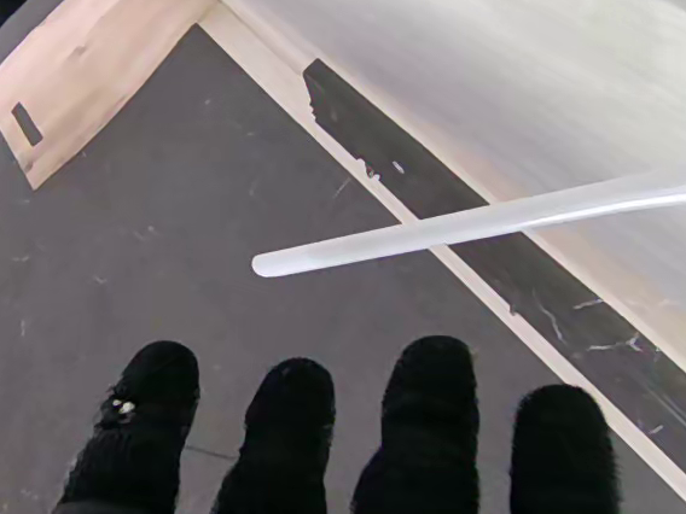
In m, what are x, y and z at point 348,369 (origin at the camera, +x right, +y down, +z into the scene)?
(0.001, 0.095, 0.572)

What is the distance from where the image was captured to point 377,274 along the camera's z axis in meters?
0.599

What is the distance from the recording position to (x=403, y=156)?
0.620 meters

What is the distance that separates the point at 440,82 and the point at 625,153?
0.451ft

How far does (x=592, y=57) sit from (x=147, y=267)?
19.53 inches

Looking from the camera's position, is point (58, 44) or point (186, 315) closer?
point (186, 315)

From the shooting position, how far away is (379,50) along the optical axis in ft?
1.605

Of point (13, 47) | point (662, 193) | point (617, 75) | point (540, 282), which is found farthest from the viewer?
point (13, 47)

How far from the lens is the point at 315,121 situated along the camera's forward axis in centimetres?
67.2

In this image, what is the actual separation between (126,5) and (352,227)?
0.491 metres

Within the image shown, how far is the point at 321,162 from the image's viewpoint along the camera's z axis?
662 millimetres

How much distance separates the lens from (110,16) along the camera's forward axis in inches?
33.59

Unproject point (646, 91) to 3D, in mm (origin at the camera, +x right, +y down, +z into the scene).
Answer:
(115, -65, 292)

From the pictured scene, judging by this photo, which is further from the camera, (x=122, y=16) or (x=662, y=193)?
(x=122, y=16)

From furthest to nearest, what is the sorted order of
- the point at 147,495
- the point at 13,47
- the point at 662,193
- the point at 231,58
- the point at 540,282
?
the point at 13,47, the point at 231,58, the point at 540,282, the point at 662,193, the point at 147,495

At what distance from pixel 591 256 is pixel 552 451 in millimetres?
400

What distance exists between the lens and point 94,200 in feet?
2.422

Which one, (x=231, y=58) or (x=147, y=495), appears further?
(x=231, y=58)

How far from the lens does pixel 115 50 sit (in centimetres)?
82.4

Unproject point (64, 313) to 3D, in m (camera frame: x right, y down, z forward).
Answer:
(-0.308, 0.062, 0.686)

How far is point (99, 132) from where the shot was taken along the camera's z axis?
77.9 cm

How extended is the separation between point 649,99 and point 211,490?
0.441 m

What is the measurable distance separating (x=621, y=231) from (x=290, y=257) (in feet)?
0.784
